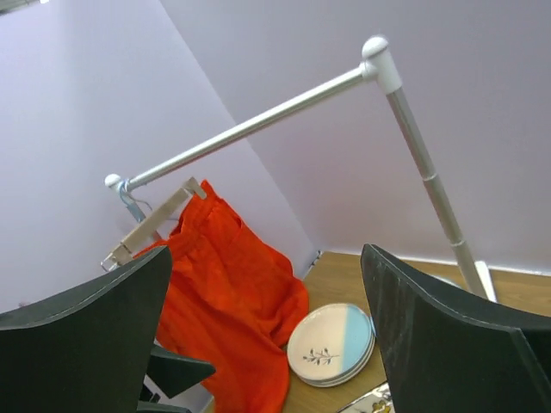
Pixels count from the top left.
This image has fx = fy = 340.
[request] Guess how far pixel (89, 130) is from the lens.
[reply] 730 mm
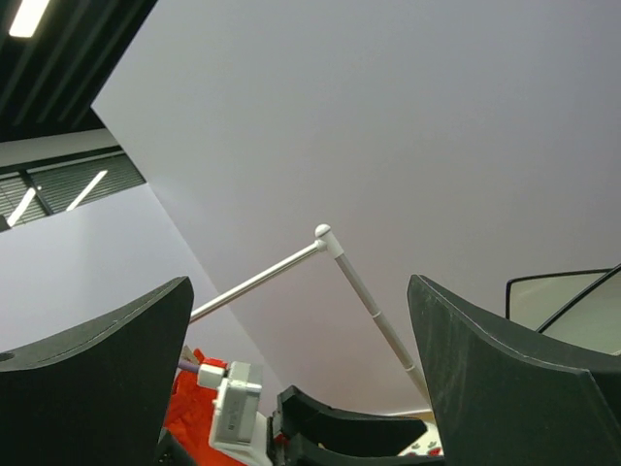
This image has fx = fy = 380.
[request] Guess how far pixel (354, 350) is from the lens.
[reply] 1033 mm
